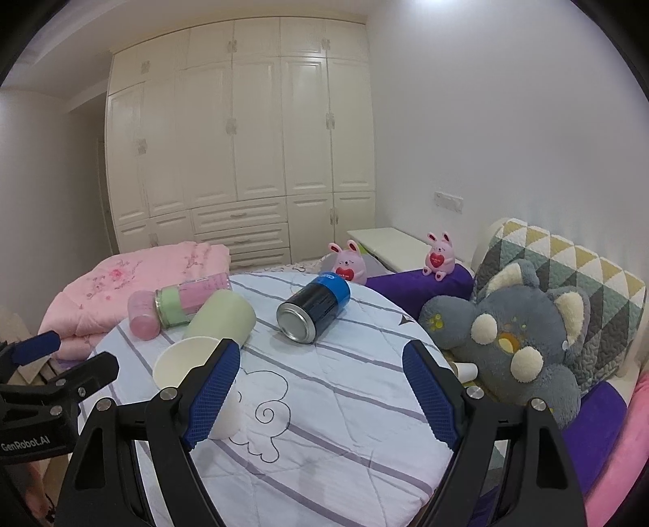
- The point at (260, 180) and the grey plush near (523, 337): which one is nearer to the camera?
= grey plush near (523, 337)
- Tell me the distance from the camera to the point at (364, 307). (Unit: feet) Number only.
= 1.3
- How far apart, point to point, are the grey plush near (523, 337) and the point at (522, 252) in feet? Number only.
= 1.1
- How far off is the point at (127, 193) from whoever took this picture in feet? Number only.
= 5.0
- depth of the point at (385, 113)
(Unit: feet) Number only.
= 5.2
